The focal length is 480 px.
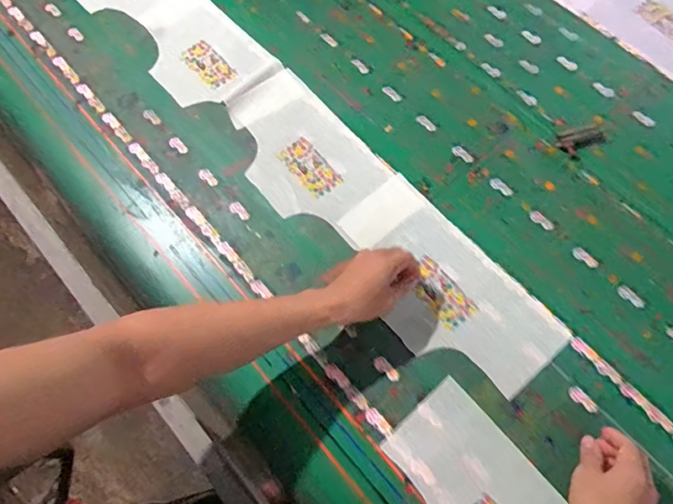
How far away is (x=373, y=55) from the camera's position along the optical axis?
0.794m

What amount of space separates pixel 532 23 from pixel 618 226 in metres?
0.381

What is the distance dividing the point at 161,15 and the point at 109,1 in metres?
0.114

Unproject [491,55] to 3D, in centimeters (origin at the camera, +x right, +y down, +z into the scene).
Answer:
(25.5, -32.4, 77.2)

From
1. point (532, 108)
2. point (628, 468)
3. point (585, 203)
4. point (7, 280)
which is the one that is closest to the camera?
point (628, 468)

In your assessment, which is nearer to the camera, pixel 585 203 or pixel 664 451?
pixel 664 451

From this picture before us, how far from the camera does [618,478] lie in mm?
465

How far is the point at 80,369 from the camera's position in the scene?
0.384 m

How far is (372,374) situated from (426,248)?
7.40 inches

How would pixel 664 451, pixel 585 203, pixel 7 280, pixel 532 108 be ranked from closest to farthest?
pixel 664 451, pixel 585 203, pixel 532 108, pixel 7 280

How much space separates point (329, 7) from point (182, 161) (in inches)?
15.65

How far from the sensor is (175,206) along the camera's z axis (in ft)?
2.313

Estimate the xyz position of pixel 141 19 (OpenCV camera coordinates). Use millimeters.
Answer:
(-317, -380, 808)

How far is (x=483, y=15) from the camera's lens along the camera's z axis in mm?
805

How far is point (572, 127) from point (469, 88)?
0.552 feet

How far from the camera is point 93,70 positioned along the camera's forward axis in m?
0.794

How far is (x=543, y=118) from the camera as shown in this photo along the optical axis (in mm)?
722

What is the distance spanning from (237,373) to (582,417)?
0.426 meters

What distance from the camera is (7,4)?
2.868ft

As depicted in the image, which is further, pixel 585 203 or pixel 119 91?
pixel 119 91

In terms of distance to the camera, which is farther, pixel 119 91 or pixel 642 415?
pixel 119 91

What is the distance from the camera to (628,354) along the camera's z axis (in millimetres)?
589

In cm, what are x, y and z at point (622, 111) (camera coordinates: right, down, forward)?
(44.0, -21.7, 71.1)
